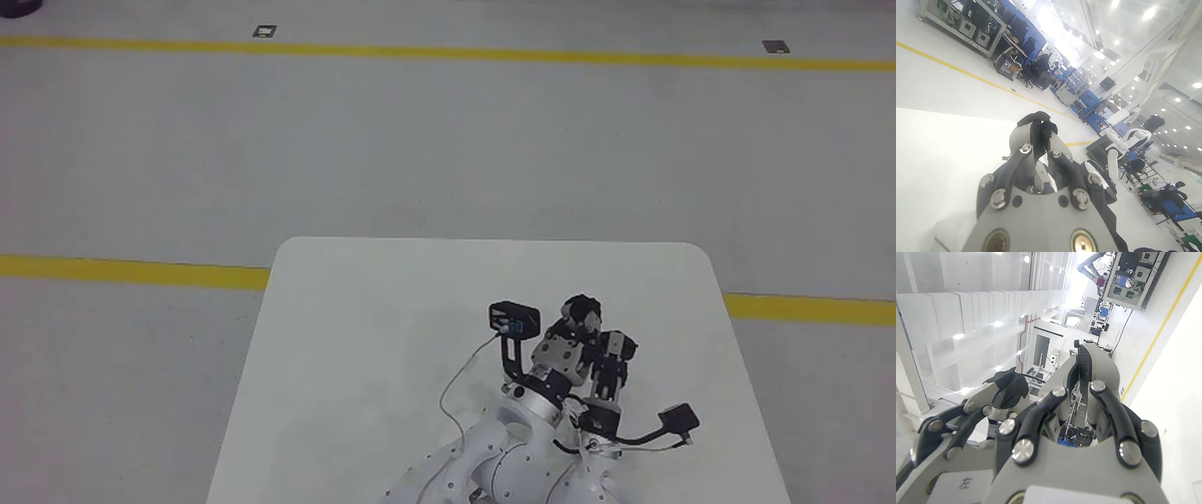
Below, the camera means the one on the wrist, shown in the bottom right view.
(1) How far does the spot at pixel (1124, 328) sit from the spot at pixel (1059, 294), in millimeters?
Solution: 5375 mm
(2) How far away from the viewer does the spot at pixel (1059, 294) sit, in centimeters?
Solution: 764.6 cm
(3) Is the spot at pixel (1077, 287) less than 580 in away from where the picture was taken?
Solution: Yes
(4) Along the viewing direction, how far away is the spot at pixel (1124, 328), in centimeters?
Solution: 385.3 cm
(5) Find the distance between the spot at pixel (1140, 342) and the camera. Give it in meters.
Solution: 2.223 m
